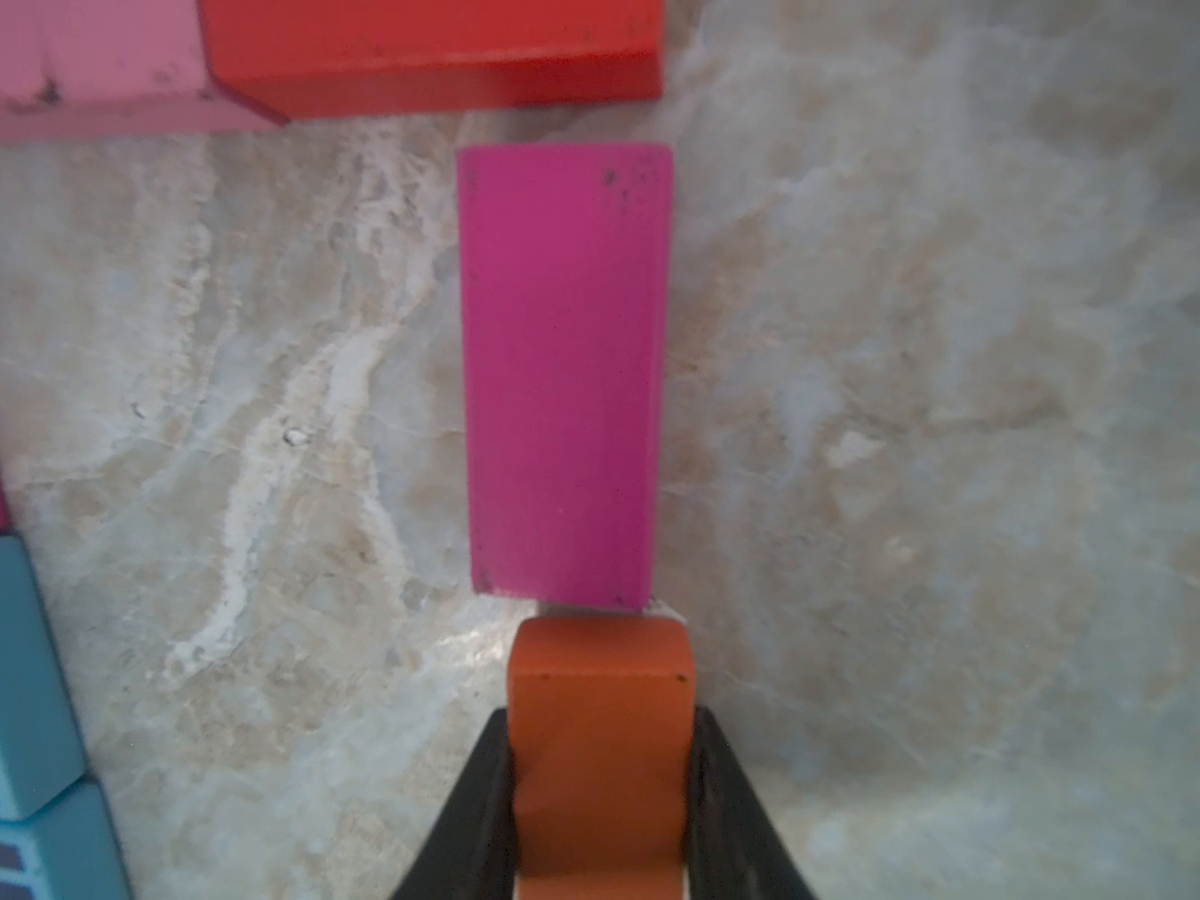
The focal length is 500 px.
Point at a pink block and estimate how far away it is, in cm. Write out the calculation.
Location: (564, 211)
Opposite edges: (465, 376), (661, 376)
Size in pixels = 661 - 465 = 196 px
True size: about 2.9 cm
Depth = focal length * true size / size in pixels = 500 * 2.9 / 196 = 7.4 cm
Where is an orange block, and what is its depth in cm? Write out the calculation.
Location: (343, 58)
Opposite edges: (208, 58), (661, 58)
Size in pixels = 661 - 208 = 453 px
True size: about 6.2 cm
Depth = focal length * true size / size in pixels = 500 * 6.2 / 453 = 6.8 cm
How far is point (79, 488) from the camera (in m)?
0.106
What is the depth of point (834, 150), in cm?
7.5
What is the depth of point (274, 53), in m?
0.068
